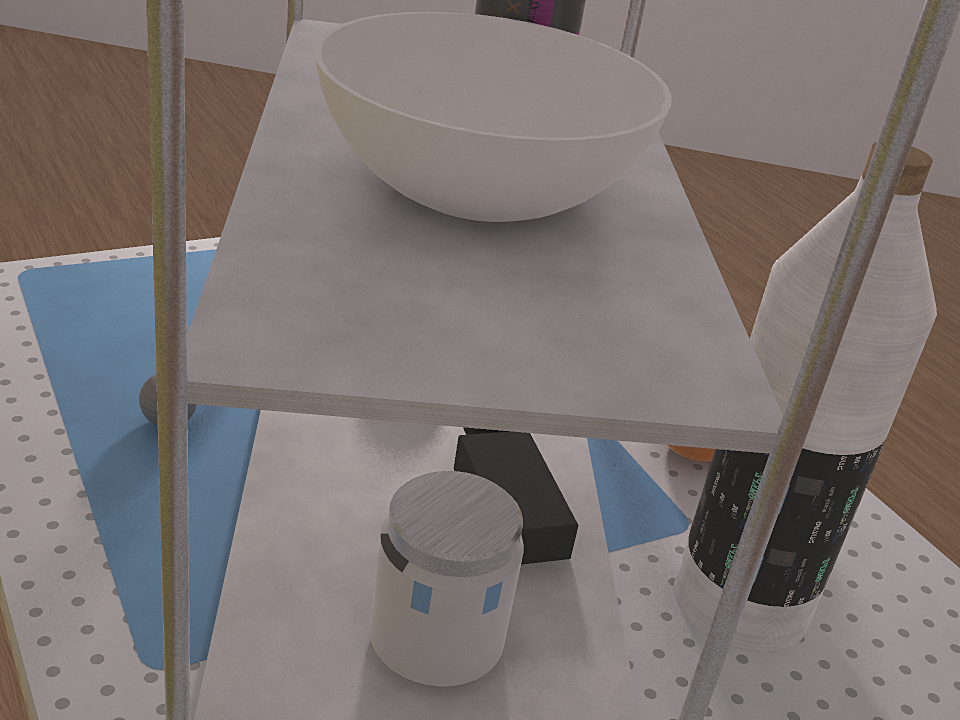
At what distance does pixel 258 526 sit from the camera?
71.4 centimetres

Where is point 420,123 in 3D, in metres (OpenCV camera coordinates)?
(-0.026, -0.103, 0.495)

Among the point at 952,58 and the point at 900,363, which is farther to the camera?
the point at 952,58

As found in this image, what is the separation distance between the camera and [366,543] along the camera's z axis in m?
0.714

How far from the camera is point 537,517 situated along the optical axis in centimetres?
71.0

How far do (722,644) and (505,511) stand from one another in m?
0.148

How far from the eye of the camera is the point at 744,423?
1.469 feet

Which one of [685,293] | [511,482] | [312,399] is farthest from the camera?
[511,482]

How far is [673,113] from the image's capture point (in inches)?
143.68

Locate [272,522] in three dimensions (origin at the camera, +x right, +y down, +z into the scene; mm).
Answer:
(-132, 103, 719)

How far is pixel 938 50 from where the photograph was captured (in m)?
0.357

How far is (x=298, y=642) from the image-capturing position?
63.9 cm

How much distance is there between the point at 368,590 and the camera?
0.680 m

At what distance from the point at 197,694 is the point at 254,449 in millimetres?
203

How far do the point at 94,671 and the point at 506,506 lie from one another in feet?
0.794

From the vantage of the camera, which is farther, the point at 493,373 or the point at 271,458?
the point at 271,458

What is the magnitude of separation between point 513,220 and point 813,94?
326.1cm

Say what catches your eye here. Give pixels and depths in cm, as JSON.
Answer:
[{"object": "bottle", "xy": [835, 429], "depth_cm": 60.2}, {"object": "box", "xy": [527, 486], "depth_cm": 73.5}]
